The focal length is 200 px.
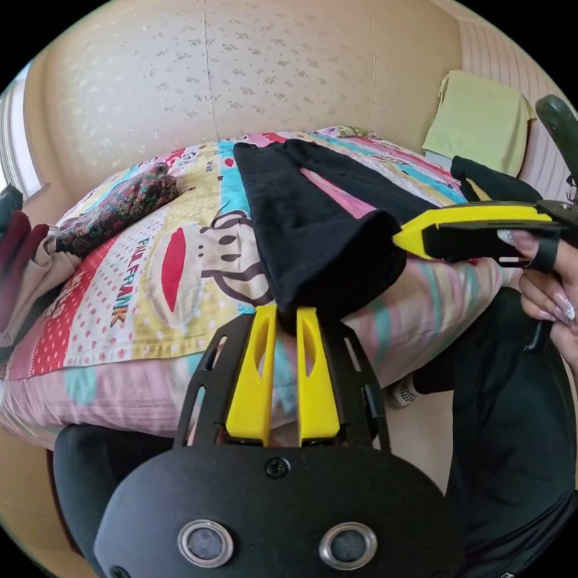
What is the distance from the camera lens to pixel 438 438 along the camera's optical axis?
2.098ft

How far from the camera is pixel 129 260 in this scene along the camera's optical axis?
305 millimetres

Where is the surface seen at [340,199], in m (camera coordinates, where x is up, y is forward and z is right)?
(0.228, 0.474, 0.128)

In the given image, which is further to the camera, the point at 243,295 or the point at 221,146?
the point at 221,146

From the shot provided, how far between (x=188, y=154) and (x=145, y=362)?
144.7cm

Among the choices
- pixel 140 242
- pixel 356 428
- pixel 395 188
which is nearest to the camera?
pixel 356 428

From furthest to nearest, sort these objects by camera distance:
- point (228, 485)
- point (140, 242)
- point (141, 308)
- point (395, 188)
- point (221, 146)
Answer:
point (221, 146) > point (395, 188) > point (140, 242) > point (141, 308) > point (228, 485)

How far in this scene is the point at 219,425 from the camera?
5.6 centimetres

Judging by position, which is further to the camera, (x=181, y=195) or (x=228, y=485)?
(x=181, y=195)

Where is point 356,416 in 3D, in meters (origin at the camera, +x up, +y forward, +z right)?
(-0.045, 0.061, 0.025)

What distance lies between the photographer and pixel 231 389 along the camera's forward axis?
0.228 feet

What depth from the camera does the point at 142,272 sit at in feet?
0.897

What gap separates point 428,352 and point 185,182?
85.1 centimetres

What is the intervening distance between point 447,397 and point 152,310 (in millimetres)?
1297

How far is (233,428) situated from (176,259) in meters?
0.304

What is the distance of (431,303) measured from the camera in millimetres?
261

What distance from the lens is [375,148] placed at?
1.158 m

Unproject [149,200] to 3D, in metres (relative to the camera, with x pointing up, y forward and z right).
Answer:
(0.261, 0.460, -0.387)

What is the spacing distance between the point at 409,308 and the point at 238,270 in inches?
9.71

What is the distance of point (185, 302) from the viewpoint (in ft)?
0.786

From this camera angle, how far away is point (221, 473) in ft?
0.123

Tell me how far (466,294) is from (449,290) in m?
0.057

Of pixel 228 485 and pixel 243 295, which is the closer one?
pixel 228 485
